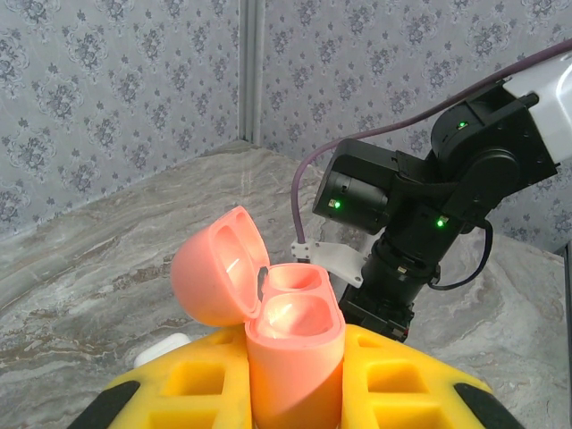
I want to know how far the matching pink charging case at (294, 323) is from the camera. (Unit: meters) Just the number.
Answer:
0.085
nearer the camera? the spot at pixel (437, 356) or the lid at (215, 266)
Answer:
lid at (215, 266)
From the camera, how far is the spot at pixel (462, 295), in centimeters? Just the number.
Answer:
48.7
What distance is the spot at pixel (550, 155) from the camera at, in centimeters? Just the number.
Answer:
23.4
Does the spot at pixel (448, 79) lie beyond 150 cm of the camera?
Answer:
no
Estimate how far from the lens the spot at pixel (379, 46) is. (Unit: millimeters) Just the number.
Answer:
669
